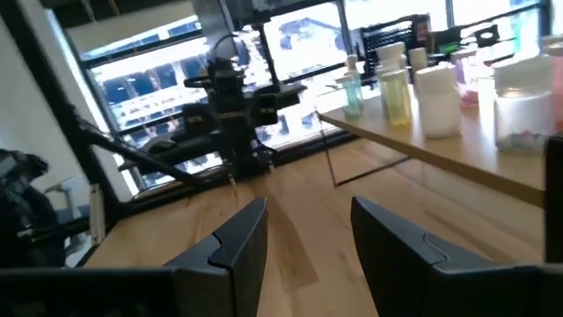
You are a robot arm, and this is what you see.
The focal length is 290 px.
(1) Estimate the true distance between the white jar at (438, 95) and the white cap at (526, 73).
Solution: approx 7.1 centimetres
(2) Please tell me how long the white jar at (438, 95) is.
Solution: Somewhere around 6.5 centimetres.
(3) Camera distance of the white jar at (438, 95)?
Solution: That's 25.0 centimetres.
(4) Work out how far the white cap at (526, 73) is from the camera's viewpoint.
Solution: The depth is 18.3 centimetres.
